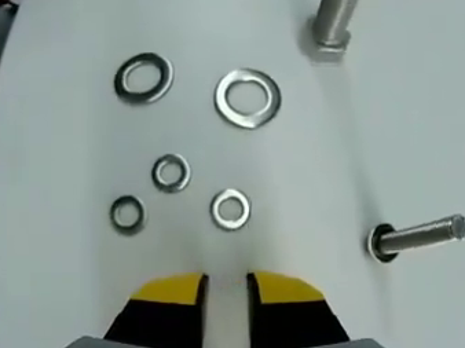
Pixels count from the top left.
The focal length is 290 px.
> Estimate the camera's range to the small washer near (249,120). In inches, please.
6.0 in
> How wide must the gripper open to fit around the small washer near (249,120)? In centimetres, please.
3.5 cm
